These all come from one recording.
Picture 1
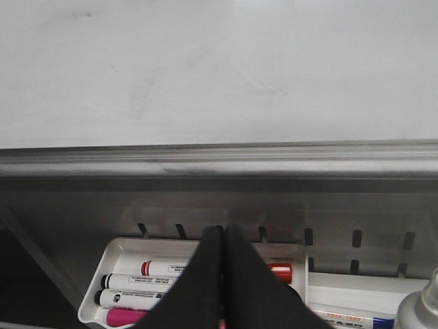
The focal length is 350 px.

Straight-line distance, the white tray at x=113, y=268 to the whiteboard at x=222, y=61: 10 in.
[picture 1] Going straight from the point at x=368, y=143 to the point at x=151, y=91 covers 5 in.
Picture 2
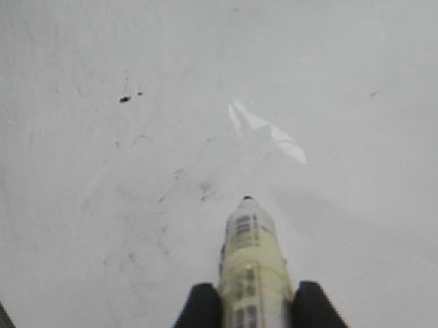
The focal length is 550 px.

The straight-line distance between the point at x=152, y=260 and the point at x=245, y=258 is 6 in.
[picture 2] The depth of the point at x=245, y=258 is 4 in.
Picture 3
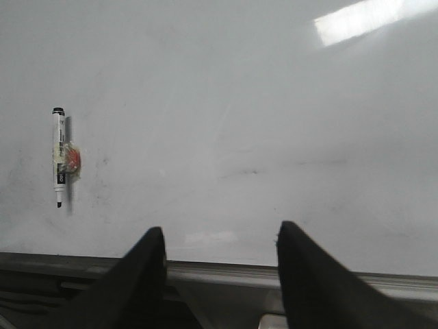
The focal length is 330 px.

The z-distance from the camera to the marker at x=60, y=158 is 19 in.
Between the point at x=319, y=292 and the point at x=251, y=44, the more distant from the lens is the point at x=251, y=44.
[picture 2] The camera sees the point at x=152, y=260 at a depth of 9 in.
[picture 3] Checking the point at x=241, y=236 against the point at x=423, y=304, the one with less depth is the point at x=423, y=304.
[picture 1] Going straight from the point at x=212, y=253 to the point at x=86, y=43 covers 8 in.
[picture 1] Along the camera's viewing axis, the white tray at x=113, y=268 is 14 in out.
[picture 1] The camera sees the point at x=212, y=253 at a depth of 4 in.
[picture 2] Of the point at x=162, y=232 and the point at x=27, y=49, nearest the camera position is the point at x=162, y=232.
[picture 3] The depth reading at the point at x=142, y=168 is 16 in.
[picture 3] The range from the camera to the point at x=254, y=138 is 13 in.
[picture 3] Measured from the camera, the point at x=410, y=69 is 11 in away.
